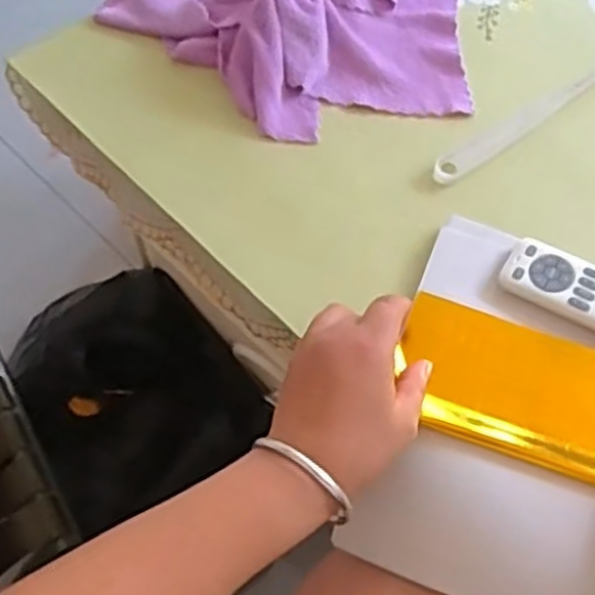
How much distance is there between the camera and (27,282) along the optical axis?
4.986 ft

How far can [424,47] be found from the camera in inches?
25.08

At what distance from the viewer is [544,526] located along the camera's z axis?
420 mm

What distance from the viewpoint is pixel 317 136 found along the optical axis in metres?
0.596

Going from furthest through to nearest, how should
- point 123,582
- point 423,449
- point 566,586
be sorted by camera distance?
point 423,449 > point 566,586 > point 123,582

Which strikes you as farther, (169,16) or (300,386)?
(169,16)

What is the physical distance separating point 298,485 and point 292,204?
0.237 meters

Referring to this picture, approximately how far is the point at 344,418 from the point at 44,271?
1233 millimetres

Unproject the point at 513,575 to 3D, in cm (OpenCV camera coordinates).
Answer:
(12.4, 15.8, 41.9)

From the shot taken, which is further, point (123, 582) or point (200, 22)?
point (200, 22)

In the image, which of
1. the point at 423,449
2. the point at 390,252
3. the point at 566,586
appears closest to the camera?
the point at 566,586

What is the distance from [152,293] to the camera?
823 mm

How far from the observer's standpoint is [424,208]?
21.90 inches

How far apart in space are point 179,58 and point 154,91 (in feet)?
0.126

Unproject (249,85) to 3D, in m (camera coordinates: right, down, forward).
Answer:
(-0.036, -0.167, 0.606)

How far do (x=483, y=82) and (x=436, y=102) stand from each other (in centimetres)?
4.6

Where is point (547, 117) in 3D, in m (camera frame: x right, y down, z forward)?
(0.203, -0.146, 0.594)

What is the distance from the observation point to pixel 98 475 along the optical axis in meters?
0.852

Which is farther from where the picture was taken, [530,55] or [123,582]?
[530,55]

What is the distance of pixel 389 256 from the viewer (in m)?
0.536

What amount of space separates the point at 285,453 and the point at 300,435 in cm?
1.2

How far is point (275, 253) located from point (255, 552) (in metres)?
0.220

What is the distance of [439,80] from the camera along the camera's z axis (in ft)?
2.022
